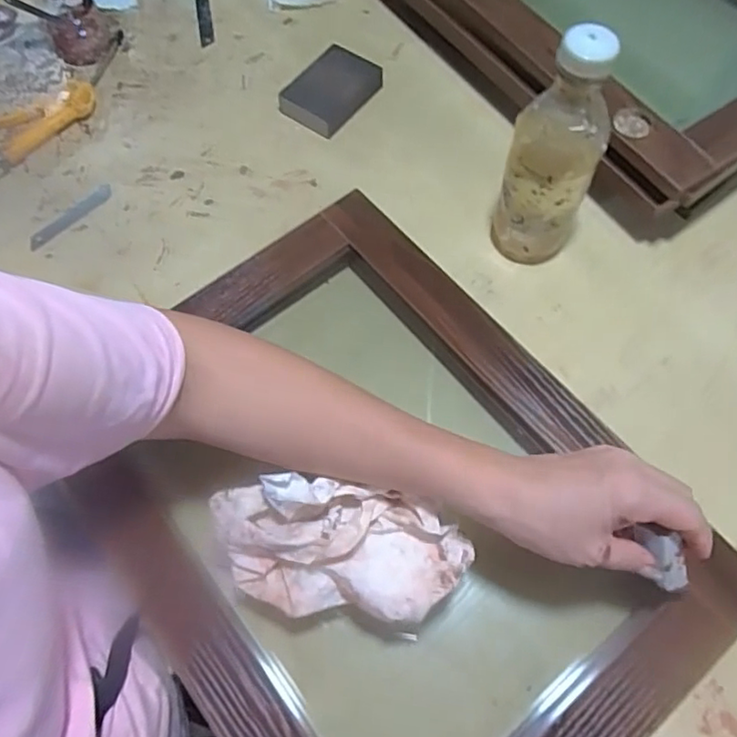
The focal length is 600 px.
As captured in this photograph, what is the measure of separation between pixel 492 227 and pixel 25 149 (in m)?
0.52

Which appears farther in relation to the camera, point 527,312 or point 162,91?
point 162,91

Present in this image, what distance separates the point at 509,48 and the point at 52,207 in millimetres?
504

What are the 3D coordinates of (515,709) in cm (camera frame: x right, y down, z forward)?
(10.5, 24.2, 41.7)

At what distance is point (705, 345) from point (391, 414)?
1.091ft

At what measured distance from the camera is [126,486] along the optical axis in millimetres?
459

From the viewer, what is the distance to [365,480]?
388mm

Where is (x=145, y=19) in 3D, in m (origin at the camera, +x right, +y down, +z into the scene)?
(-0.280, -0.441, 0.783)

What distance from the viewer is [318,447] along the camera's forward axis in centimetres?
37.4

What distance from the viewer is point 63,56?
0.75 m

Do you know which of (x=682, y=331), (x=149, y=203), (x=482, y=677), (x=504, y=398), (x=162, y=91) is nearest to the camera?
(x=482, y=677)

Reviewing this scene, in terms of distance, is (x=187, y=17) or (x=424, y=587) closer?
(x=424, y=587)

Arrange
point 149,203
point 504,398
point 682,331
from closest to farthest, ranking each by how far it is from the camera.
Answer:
point 504,398 → point 682,331 → point 149,203

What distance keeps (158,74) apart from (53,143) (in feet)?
0.49

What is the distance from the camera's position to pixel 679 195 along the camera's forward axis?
0.51 m

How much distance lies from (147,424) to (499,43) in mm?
531

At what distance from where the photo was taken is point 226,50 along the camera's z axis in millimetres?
748

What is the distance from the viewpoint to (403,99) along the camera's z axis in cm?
70.2

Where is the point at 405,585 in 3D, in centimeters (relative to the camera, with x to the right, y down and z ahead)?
(2.6, 14.3, 39.2)

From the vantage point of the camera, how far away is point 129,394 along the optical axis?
12.72 inches

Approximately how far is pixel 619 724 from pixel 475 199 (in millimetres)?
476

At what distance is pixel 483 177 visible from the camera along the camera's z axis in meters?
0.63

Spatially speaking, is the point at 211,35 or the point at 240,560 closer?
the point at 240,560
